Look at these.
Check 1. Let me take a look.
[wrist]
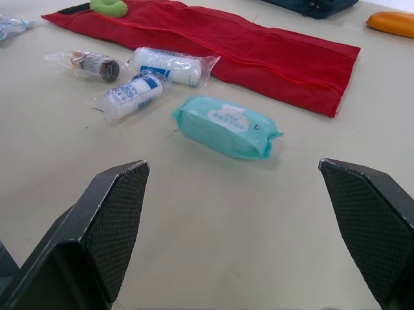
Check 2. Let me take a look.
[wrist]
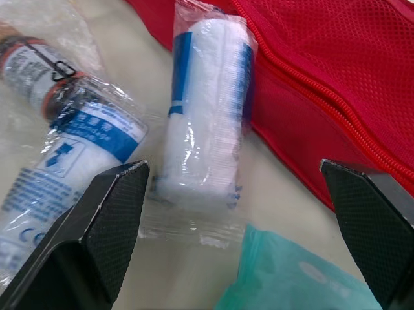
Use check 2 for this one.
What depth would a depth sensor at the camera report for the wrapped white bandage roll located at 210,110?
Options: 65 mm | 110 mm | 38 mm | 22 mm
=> 110 mm
